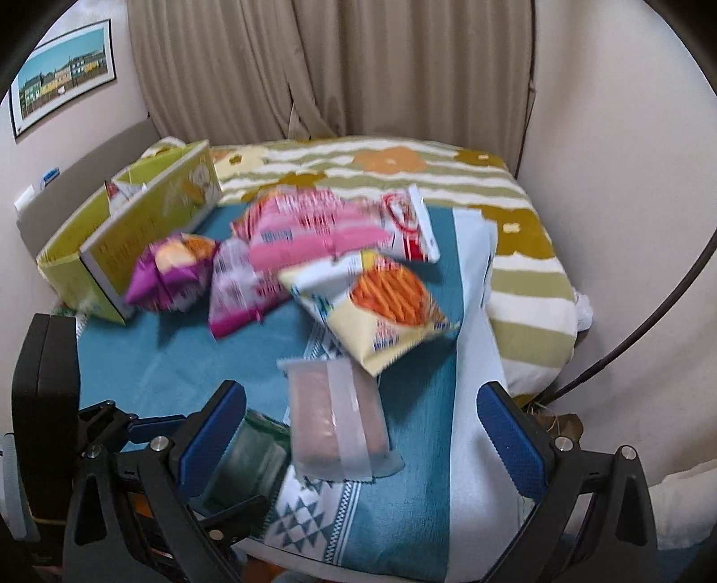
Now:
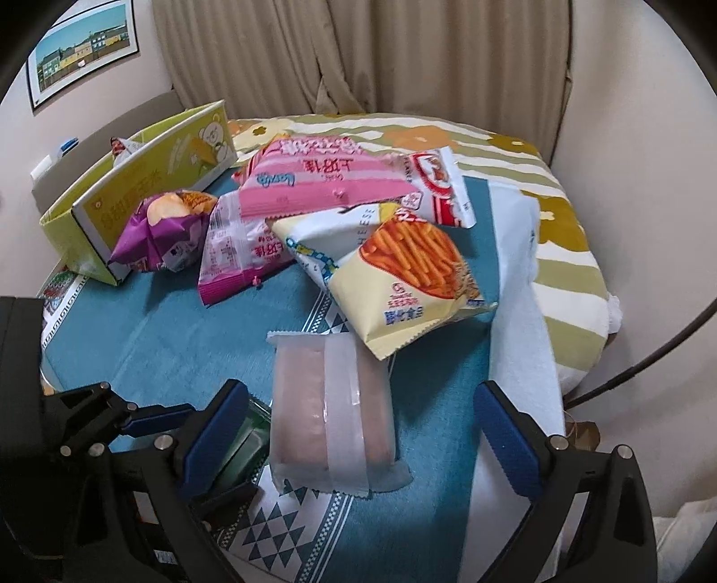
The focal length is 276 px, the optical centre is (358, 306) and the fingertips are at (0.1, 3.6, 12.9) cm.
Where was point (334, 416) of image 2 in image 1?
[340, 421]
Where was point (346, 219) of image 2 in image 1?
[337, 269]
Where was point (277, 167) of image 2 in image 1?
[277, 226]
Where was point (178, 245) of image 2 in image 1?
[187, 288]
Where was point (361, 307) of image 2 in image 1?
[355, 338]
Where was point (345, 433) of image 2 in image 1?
[350, 433]
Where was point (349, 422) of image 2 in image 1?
[352, 424]
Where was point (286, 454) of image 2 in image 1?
[305, 455]
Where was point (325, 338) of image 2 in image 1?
[326, 363]
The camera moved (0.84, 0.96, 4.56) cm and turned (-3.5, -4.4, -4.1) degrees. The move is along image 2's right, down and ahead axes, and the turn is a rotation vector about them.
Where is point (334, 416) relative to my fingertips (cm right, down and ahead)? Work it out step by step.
Match in image 1: (340, 421)
Lens distortion: small
Corrected for the turn = (340, 421) rotated by (3.5, 4.4, 4.1) degrees = (354, 401)
Shift in x = 354 - 334 = 20 px
Pixels from centre = 354 - 358 = -4 px
Depth = (focal length × move right - pixels from centre × move ahead) / shift = (276 × 0.84 - (-4) × 4.56) / 20 = (231.84 - (-18.24)) / 20 = 250.08 / 20 = 12.5 cm
Right of the camera ≈ -1.2 cm
Down from the camera ≈ 5.3 cm
From the fingertips = (right, down, depth) - fingertips = (-1.2, 5.3, 12.5) - (0.1, 3.6, 12.9) = (-1.3, 1.7, -0.4) cm
Would the fingertips close on that exact spot? maybe
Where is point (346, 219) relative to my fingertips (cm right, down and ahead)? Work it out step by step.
Match in image 1: (337, 269)
Lens distortion: too large to triangulate
Estimated depth ≈ 14.6 cm
Right of the camera ≈ -0.7 cm
Down from the camera ≈ -4.8 cm
From the fingertips = (right, down, depth) - fingertips = (-0.7, -4.8, 14.6) - (0.1, 3.6, 12.9) = (-0.8, -8.4, 1.7) cm
Would the fingertips close on that exact spot? no
